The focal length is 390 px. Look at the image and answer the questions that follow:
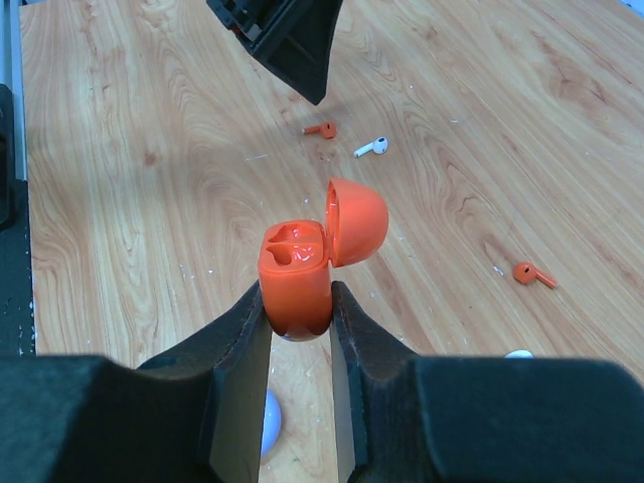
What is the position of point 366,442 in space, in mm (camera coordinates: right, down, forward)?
(7, 31, 59)

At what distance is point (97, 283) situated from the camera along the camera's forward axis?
31.7 cm

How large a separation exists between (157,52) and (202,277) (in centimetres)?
31.1

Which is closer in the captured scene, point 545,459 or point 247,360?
point 545,459

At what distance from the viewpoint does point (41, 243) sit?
0.34 meters

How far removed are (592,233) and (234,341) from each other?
34.3 cm

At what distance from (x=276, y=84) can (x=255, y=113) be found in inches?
1.93

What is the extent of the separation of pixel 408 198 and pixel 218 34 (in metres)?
0.32

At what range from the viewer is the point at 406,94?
41.5 centimetres

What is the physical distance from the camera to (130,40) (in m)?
0.48

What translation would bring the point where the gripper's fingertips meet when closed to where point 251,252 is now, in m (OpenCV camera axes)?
(-0.050, -0.009, 0.177)

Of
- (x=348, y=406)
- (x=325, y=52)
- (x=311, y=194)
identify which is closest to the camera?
(x=348, y=406)

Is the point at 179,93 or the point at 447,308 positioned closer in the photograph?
the point at 447,308

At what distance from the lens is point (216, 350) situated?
83 millimetres

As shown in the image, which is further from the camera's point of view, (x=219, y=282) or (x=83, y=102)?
(x=83, y=102)

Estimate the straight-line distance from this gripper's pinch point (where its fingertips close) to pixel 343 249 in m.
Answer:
0.05

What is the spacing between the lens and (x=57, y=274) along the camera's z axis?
1.056ft

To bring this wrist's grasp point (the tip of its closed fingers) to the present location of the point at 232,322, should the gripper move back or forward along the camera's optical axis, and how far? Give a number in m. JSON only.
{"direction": "back", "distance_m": 0.048}

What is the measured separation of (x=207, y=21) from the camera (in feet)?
1.62

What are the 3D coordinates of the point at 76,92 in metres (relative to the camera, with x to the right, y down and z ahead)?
(-0.272, -0.165, 0.435)

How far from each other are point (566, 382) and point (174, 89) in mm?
472

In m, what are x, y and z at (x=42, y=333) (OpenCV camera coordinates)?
(-0.212, 0.073, 0.297)

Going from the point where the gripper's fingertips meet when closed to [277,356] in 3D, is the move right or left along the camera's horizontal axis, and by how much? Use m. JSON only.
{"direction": "left", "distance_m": 0.024}

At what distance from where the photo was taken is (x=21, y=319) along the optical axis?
11.91 inches

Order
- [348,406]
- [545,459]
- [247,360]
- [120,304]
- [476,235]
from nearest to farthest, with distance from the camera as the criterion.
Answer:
[545,459]
[348,406]
[247,360]
[120,304]
[476,235]

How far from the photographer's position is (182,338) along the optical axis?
292 mm

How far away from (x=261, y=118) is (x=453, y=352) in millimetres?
287
